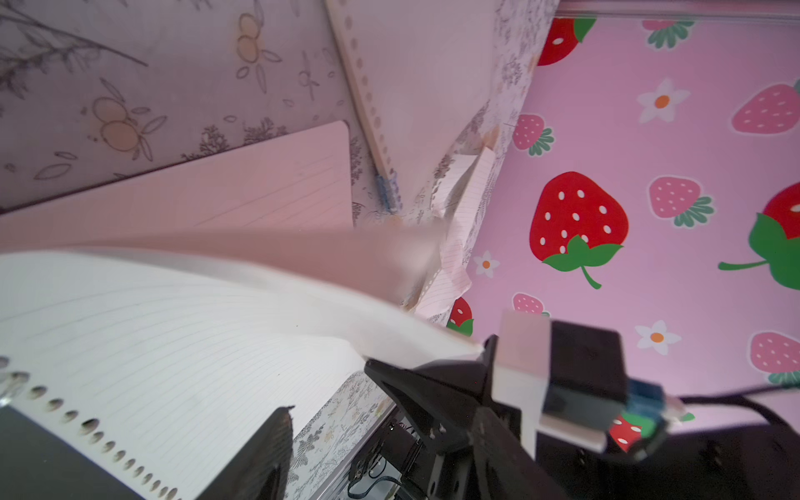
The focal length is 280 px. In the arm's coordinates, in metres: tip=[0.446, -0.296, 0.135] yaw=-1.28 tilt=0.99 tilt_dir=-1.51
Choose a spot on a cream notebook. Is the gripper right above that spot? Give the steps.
Cream notebook: at (415, 47)
Spot straight below the gripper: (218, 290)
Gap right in the picture ≈ 0.164 m
Gap up in the picture ≈ 0.089 m
Picture right, in the arm's axes = (cos(yaw), sin(yaw)) = (cos(-1.28), sin(-1.28)) = (0.287, -0.958)
Picture up, in the arm's axes = (-sin(yaw), cos(yaw)) = (0.958, 0.287)
Move = gap right × picture right + gap up × picture up = 0.164 × (0.287, -0.958) + 0.089 × (0.958, 0.287) = (0.132, -0.132) m
Goal = tip + move = (0.446, -0.296) + (0.132, -0.132) = (0.578, -0.428) m
Length of the move = √(0.132² + (-0.132)²) = 0.187 m
Lined up (within 0.02 m)? 0.187 ≥ 0.02, so no
